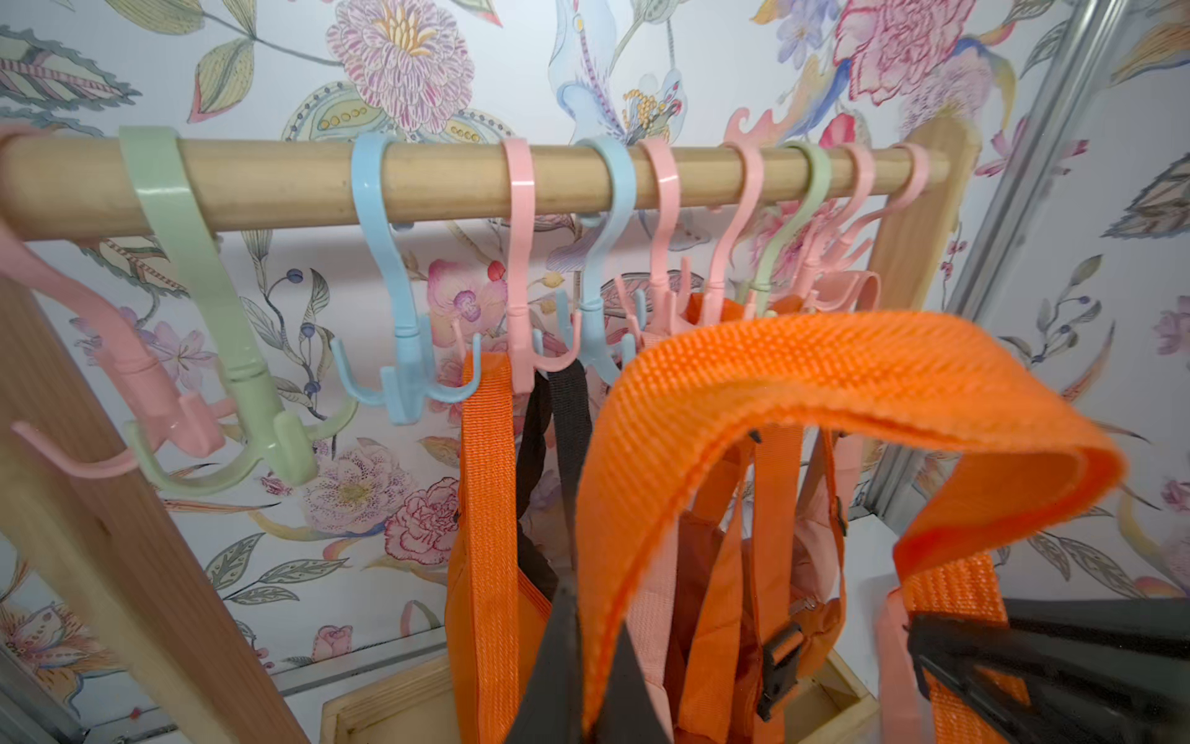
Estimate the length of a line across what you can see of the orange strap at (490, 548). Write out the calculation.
Actual size ≈ 2.4 cm
Edges: (469, 549), (515, 548)
Size in the image = sqrt((515 - 469)^2 + (549 - 548)^2) = 46 px
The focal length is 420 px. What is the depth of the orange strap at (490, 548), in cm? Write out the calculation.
Distance = focal length * actual size / size in the image = 420 * 2.4 / 46 = 21.9 cm
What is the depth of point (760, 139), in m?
0.441
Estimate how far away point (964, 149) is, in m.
0.289
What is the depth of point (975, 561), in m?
0.121
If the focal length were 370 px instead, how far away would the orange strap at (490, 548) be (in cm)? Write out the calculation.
Distance = focal length * actual size / size in the image = 370 * 2.4 / 46 = 19.3 cm
